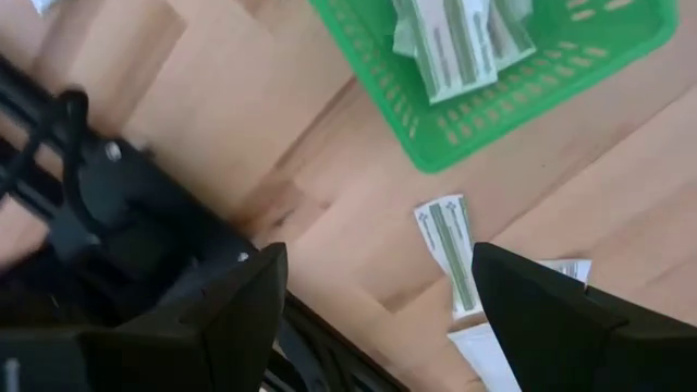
Question: What is the true 3D distance from the spot at pixel <56, 200> to the spot at pixel <511, 309> (centimetres)? Number only.
Answer: 29.2

Question: What is the true 3D distance from the spot at pixel <394, 200> to the spot at pixel <150, 219> (centimetres)? Number only.
Answer: 16.1

Question: What is the true 3D distance from the spot at pixel <443, 123> to the spot at pixel <181, 16> (centimetres)? Number only.
Answer: 16.6

Question: Estimate the camera's range to the spot at pixel <273, 273>. Report lengths in centimetres. Number only.
Answer: 9.1

Question: I want to know how far the spot at pixel <181, 16> is from the camera. Report lengths in centimetres. Number only.
Answer: 20.7

Question: Compared with the spot at pixel <443, 123>, is the spot at pixel <150, 219> closer to the camera?
Answer: No.

Question: Range to the spot at pixel <511, 309> (centimetres)? Number only.
Answer: 8.6

